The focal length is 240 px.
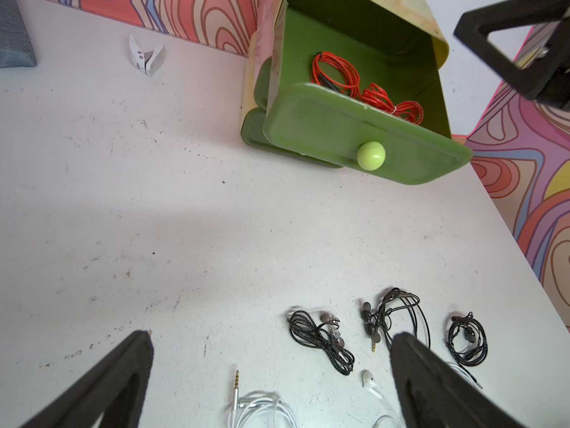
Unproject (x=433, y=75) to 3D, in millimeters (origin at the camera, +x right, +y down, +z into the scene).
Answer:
(176, -154, 287)

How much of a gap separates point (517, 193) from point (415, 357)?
0.81 m

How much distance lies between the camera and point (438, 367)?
7.7 cm

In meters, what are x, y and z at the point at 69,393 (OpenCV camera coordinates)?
(-0.057, 0.045, 0.062)

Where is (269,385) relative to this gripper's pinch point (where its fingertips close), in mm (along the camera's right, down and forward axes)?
(-14, 122, 161)

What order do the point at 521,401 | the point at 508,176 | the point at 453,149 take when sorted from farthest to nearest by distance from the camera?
1. the point at 508,176
2. the point at 521,401
3. the point at 453,149

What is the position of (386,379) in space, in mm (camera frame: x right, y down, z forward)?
(130, 198, 314)

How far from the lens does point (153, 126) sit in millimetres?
332

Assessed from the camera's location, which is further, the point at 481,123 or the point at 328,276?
the point at 481,123

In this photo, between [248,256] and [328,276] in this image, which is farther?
[328,276]

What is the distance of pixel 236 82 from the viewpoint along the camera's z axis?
0.44 meters

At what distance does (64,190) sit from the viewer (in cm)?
25.5

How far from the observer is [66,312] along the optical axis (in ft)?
0.70

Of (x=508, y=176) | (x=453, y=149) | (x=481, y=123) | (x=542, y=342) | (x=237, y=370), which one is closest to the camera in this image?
(x=453, y=149)

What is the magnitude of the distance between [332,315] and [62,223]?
0.33 meters

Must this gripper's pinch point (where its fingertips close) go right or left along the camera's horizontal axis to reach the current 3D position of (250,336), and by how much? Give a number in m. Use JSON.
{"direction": "left", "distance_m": 0.036}

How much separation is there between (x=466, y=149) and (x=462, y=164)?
0.02 m

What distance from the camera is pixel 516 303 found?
0.49 m

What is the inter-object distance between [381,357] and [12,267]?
417mm

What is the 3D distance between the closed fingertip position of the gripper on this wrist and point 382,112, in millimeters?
168

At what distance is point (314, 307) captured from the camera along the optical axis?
316 mm

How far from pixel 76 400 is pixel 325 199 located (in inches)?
14.62

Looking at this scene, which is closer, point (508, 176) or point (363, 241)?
point (363, 241)

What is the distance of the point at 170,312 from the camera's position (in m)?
0.25

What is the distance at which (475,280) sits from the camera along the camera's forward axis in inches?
18.49

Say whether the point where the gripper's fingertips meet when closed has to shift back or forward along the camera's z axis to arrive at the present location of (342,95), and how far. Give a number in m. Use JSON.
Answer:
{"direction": "forward", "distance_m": 0.076}

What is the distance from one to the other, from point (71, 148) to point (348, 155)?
32.1cm
